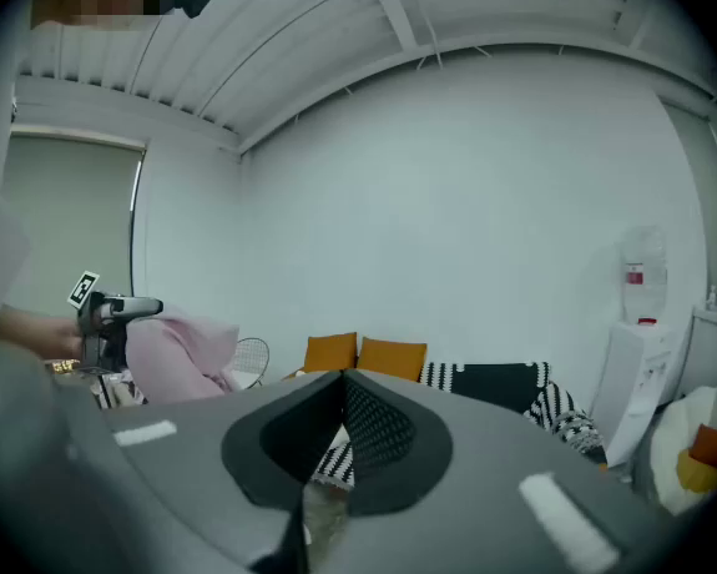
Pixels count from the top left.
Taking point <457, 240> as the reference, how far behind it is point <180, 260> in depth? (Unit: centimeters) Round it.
30 centimeters
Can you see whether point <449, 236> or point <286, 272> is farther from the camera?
Point <286, 272>
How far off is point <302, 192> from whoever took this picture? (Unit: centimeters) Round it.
163 centimeters
